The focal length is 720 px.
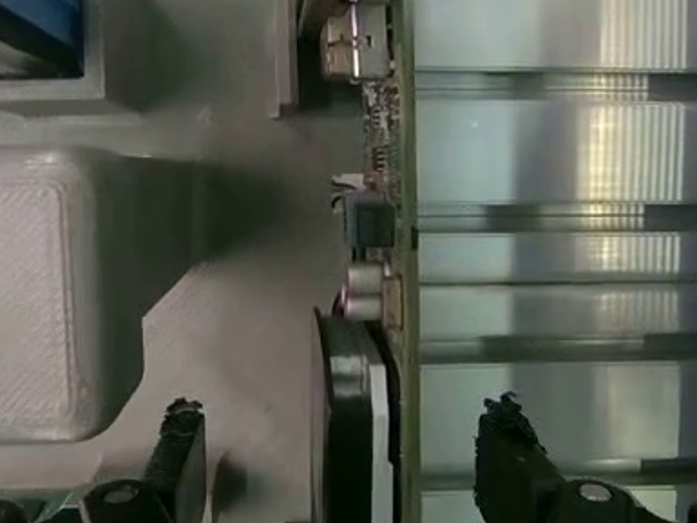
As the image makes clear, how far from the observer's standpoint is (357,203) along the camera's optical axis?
14.0cm

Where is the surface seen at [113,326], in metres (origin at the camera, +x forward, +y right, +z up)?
(0.069, -0.023, -0.006)

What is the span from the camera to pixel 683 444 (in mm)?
229

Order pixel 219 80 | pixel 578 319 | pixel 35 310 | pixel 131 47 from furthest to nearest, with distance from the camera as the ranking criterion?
pixel 578 319, pixel 219 80, pixel 131 47, pixel 35 310

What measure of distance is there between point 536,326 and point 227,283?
9.4cm

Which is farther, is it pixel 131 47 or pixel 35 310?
pixel 131 47

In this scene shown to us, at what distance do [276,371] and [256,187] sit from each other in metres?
0.055

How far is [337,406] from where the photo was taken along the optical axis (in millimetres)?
136

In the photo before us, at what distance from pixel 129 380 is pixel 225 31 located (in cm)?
14.7

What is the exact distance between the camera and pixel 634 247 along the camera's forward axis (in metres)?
0.220

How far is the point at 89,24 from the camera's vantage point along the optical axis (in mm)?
157

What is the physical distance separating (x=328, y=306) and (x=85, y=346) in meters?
0.145

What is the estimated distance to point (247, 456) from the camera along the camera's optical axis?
8.42 inches

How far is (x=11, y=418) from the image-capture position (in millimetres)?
65

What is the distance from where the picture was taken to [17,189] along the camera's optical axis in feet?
0.206

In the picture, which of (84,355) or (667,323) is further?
(667,323)

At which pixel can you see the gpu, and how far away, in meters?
[366,382], 0.136 meters

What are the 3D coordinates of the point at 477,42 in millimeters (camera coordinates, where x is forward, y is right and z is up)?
(208, 38, 65)
